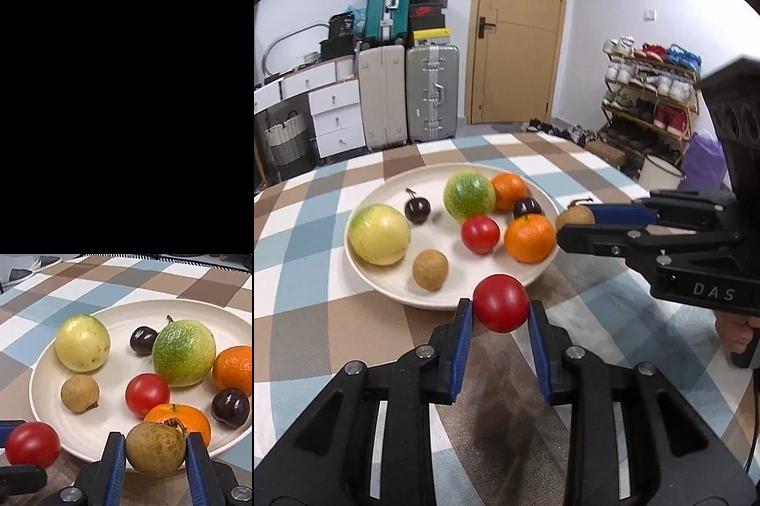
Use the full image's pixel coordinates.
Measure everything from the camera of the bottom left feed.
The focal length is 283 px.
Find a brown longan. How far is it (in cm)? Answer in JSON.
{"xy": [155, 449], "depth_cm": 11.0}
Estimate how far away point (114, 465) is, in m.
0.10
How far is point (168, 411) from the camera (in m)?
0.16
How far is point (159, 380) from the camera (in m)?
0.19
